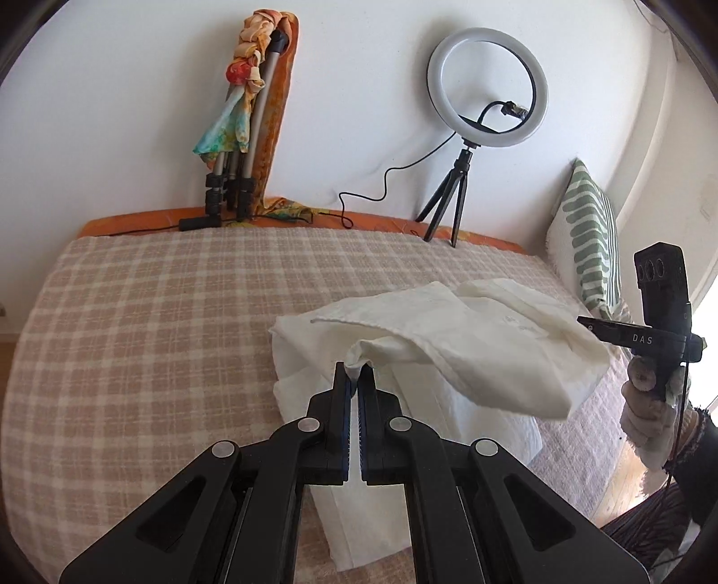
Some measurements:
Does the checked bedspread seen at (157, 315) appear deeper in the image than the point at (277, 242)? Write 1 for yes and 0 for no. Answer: 0
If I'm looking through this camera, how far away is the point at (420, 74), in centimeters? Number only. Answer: 36.2
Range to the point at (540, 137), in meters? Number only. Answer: 0.536
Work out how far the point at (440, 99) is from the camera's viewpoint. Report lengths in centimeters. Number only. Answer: 37.7
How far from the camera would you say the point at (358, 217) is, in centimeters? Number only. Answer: 52.3
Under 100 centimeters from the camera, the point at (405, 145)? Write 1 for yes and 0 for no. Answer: 1
